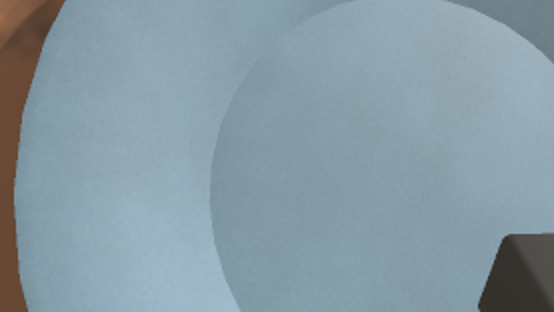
Give me the range from the camera to the plate at (x=373, y=169). (in centimetres) Don't use digits. Fourteen centimetres.
How far is the spot at (x=279, y=283) from me, looking through this camera in centimetres? Don't use digits. Thirteen centimetres.
Find the distance between the plate at (x=373, y=169) and the spot at (x=539, y=27). (in centimetres) Don't use digits. Six centimetres.
So how far away from us is the spot at (x=45, y=257) in this picture in centimetres? Don't use digits. Ten centimetres.
